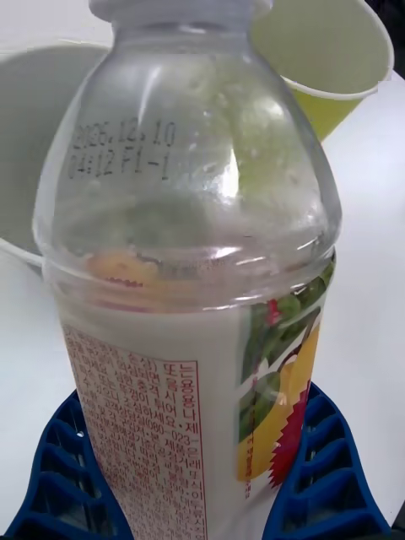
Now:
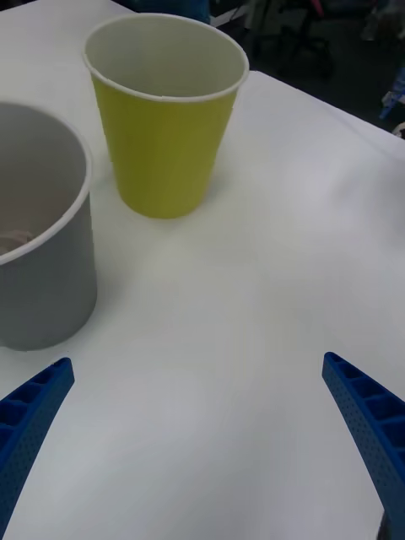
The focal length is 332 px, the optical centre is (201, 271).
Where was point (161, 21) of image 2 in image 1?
out of view
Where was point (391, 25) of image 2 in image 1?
out of view
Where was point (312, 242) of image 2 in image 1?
[382, 264]
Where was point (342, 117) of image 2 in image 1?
out of view
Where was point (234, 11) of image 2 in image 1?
out of view
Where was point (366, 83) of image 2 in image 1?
out of view
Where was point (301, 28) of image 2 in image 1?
out of view
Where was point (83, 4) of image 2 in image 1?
out of view
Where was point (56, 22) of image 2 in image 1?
out of view
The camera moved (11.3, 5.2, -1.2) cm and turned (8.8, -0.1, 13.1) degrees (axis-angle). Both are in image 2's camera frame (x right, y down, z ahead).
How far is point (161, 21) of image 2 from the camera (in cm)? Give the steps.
In image 1: out of view, so can't triangulate
Depth by eye ≈ 47.2 cm
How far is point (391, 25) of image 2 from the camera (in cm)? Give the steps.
In image 1: out of view, so can't triangulate
Depth by eye ≈ 297.6 cm
